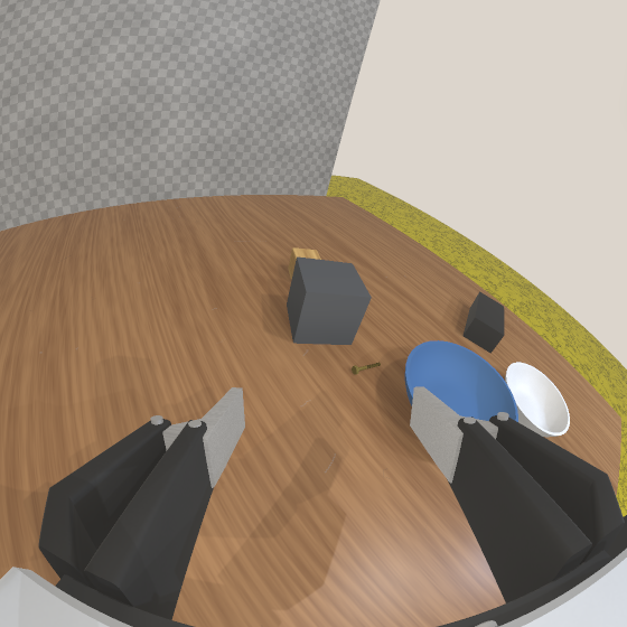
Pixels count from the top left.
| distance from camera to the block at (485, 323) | 0.29 metres |
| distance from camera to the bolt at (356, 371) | 0.22 metres |
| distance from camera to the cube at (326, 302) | 0.22 metres |
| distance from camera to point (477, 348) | 0.30 metres |
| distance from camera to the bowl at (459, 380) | 0.24 metres |
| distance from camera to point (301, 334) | 0.23 metres |
